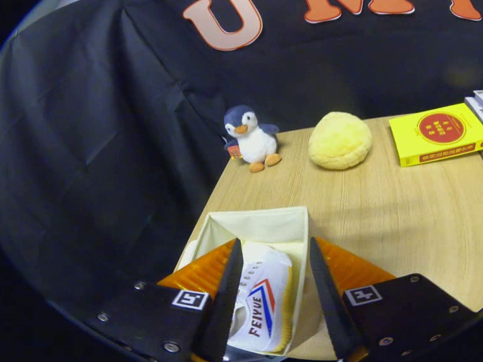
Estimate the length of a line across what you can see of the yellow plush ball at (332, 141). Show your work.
True size ≈ 16.1 cm
Edges: (308, 141), (372, 141)
Size in pixels = 372 − 308 = 64 px
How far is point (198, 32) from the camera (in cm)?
65.6
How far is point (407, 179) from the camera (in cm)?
42.0
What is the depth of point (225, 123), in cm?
59.3
